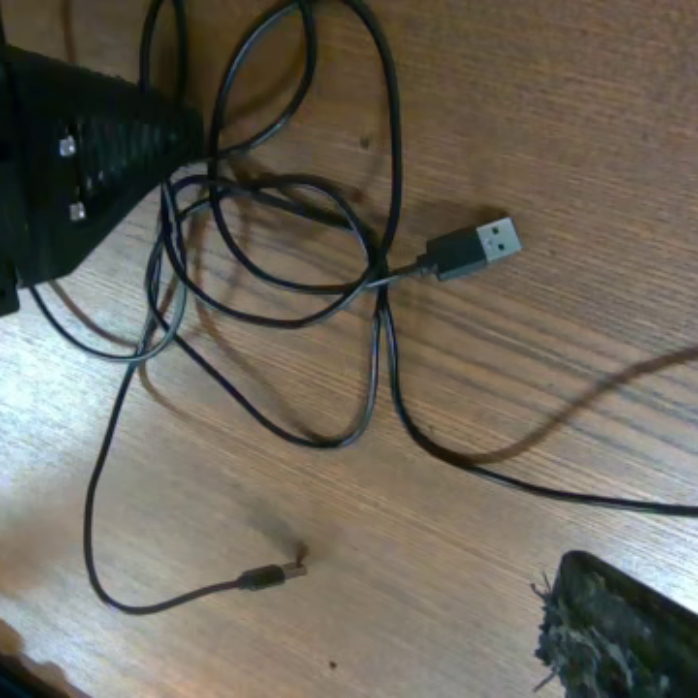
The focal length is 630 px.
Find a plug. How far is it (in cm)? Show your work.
Position in the image: (468, 249)
Edge pixels: (422, 265), (515, 234)
Apparent size = sqrt((515 - 422)^2 + (265 - 234)^2) = 98 px
Physical size: about 3.3 cm
Distance from the camera = focal length * physical size / apparent size = 630 * 3.3 / 98 = 21.2 cm
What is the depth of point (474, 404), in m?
0.244
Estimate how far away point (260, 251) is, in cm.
26.4
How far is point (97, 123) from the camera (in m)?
0.191
